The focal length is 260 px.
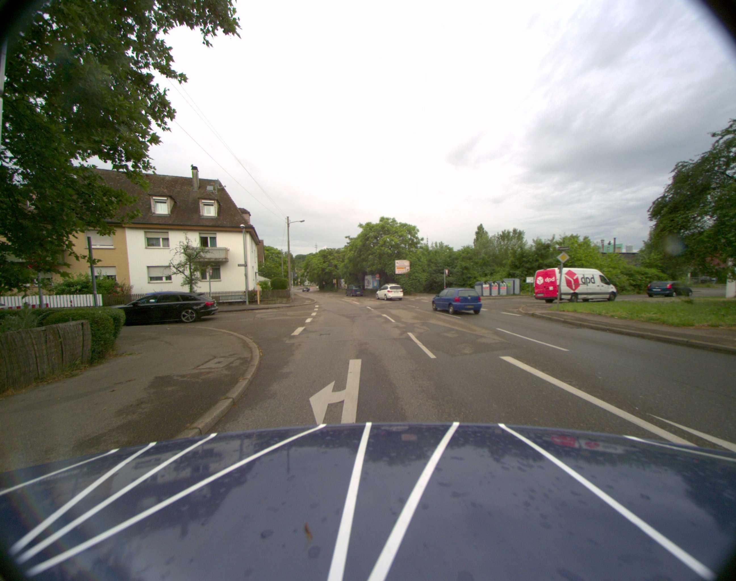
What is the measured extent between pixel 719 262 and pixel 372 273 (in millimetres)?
38774

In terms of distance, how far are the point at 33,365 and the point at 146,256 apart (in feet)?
72.2

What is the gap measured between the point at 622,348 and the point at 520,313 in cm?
837

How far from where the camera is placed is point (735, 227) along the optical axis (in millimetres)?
8862

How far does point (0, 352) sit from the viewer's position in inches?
141

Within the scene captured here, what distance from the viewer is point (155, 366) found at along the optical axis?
5.47 metres

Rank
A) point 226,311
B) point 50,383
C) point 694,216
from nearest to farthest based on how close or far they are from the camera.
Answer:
point 50,383 < point 694,216 < point 226,311

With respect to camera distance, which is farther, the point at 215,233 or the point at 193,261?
the point at 215,233

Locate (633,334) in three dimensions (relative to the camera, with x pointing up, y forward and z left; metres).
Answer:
(-1.26, 8.06, -8.24)

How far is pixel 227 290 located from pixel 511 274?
33.6m

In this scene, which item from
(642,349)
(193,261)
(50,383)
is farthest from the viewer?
(193,261)

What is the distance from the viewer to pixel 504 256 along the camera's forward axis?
130ft

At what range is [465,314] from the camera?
47.7ft

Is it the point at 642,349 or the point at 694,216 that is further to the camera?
the point at 694,216

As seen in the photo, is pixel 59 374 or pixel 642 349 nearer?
pixel 59 374

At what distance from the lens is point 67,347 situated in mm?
4444

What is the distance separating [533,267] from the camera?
32.5 meters

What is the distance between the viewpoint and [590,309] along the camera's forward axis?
1351cm

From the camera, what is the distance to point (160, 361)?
19.3 feet

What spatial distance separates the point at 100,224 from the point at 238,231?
59.8 ft

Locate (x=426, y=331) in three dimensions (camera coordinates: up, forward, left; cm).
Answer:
(-139, 935, -207)

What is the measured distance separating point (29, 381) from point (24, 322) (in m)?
4.39

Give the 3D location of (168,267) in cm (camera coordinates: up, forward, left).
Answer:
(219, 2183, 1695)
